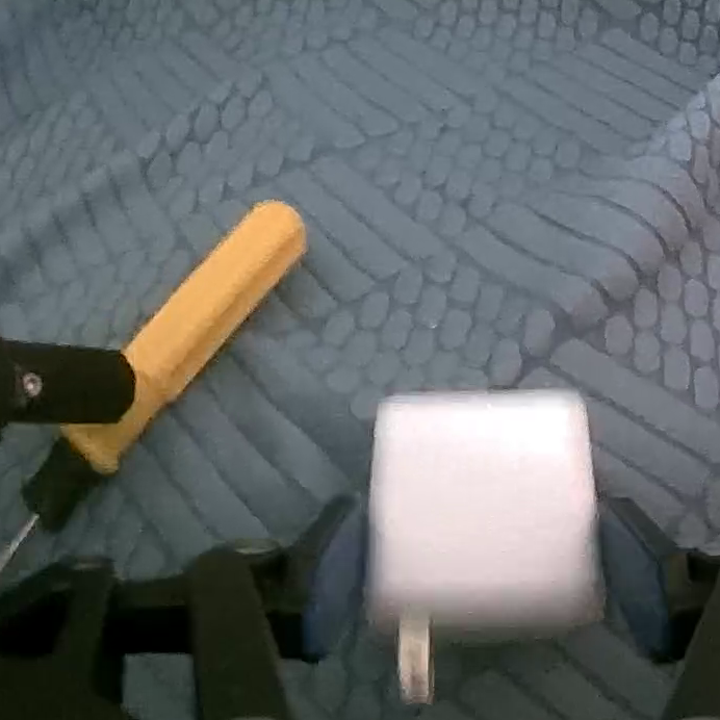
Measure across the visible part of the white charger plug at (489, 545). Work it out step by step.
True size ≈ 3.6 cm
Edge pixels: (368, 549), (599, 542)
Size in the image = √((599 - 368)² + (549 - 542)²) = 231 px
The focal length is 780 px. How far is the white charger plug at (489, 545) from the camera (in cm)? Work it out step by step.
Depth = focal length · true size / size in the image = 780 · 3.6 / 231 = 12.2 cm
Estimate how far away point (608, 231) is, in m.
0.246
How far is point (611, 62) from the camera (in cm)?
29.8
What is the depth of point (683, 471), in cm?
21.5
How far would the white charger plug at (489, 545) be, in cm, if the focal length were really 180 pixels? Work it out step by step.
Depth = focal length · true size / size in the image = 180 · 3.6 / 231 = 2.8 cm
